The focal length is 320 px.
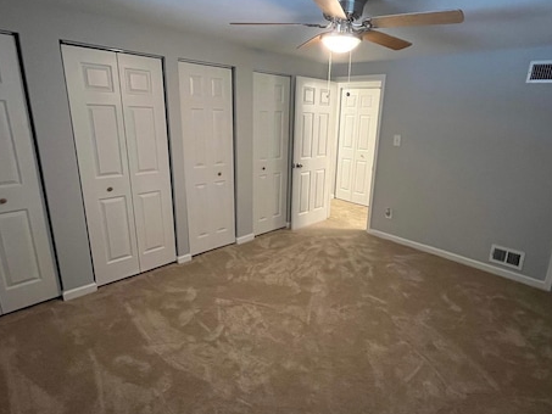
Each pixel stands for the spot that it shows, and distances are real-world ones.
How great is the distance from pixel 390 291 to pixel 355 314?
52 centimetres

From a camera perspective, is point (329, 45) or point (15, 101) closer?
point (329, 45)

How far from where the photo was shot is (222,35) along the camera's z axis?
2839mm

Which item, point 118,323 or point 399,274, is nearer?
point 118,323

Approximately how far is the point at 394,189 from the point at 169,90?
2.70 meters

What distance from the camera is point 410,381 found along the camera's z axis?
1.88 m

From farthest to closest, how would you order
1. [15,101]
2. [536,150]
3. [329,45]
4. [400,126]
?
1. [400,126]
2. [536,150]
3. [15,101]
4. [329,45]

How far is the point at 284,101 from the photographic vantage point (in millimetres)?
3731

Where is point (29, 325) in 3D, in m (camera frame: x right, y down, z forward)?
(-1.73, 0.84, 2.43)

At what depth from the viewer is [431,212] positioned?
3.51 m

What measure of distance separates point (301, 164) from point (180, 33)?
1985 millimetres

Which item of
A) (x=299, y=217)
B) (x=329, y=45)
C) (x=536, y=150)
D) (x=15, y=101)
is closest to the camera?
(x=329, y=45)

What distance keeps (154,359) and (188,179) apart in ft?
5.47

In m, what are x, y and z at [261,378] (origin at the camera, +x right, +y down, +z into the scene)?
(-0.08, 1.02, 1.94)

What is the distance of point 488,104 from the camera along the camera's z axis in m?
2.90

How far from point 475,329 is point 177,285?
2.47 m

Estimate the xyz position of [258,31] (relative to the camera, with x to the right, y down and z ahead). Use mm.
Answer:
(-127, -1429, 2551)

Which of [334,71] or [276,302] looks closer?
[276,302]

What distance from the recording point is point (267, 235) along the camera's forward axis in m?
4.05

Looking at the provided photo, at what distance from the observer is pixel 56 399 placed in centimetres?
184

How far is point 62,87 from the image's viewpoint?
93.5 inches

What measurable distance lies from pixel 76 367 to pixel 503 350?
2.78 meters

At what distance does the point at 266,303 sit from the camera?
2.66 metres
